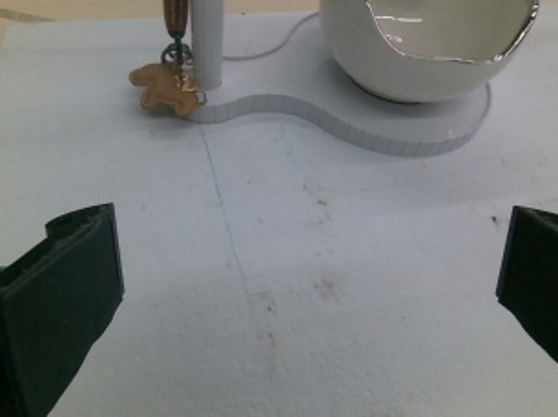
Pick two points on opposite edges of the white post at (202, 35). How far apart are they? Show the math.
True size ≈ 1.8 cm
Endpoints: (192, 35), (221, 35)
Apparent size = 221 − 192 = 29 px
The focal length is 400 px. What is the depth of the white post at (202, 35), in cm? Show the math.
Distance from the camera = focal length × true size / apparent size = 400 × 1.8 / 29 = 24.8 cm
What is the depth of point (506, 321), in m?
0.216
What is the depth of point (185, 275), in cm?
20.9
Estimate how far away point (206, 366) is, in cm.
18.5
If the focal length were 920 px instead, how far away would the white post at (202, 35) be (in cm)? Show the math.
Distance from the camera = focal length × true size / apparent size = 920 × 1.8 / 29 = 57.1 cm
